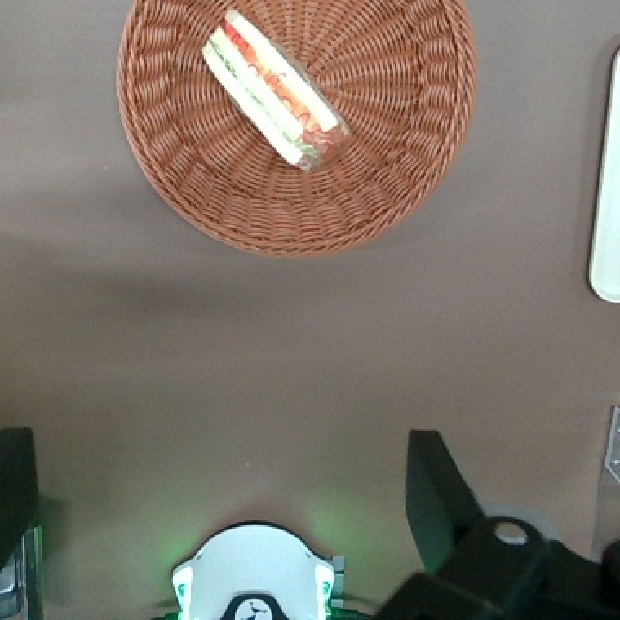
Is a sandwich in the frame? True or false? true
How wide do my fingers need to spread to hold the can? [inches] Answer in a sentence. No can in view, so I can't say.
